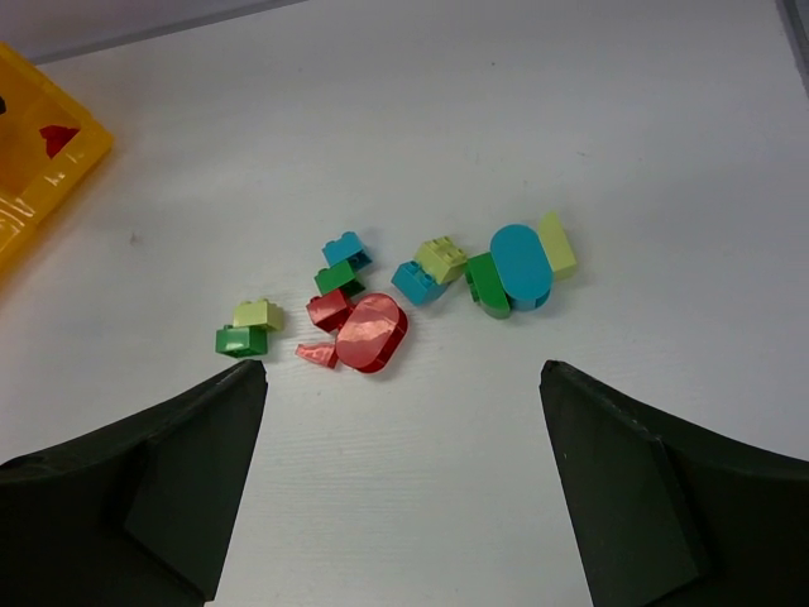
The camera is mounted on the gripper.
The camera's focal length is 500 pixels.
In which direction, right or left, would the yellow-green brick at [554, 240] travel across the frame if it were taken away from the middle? right
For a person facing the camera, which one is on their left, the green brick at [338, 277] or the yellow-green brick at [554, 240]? the yellow-green brick
